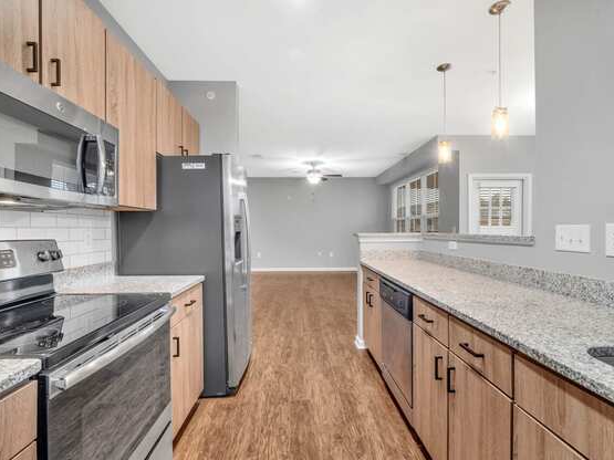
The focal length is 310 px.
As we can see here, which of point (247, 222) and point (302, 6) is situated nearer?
point (302, 6)

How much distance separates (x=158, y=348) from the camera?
1358mm

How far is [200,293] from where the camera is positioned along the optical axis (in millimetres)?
2065

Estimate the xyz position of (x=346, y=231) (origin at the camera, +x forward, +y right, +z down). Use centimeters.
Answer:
(872, 113, 4)

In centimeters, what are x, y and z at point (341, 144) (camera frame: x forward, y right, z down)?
(548, 61, -154)

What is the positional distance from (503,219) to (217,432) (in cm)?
491

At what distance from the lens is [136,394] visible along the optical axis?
3.80 ft

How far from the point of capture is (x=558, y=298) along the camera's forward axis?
4.42ft

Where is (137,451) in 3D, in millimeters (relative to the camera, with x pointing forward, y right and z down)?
(1152, -644, 841)

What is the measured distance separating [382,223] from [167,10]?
24.7 ft

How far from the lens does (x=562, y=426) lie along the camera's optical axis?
733 millimetres

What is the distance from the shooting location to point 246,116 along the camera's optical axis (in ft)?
13.2

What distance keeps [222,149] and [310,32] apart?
132 centimetres

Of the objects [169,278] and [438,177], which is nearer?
[169,278]

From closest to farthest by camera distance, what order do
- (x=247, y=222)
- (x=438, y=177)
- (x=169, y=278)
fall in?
(x=169, y=278)
(x=247, y=222)
(x=438, y=177)

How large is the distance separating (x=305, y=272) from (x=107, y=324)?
24.3 ft

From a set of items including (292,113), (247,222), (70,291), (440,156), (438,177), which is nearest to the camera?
(70,291)

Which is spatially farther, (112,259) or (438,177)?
(438,177)

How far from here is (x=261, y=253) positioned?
336 inches

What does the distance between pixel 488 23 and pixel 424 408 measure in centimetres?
266

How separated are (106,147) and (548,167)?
6.97 feet

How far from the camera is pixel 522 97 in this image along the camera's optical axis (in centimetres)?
364

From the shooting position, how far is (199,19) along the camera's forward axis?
2.14 metres
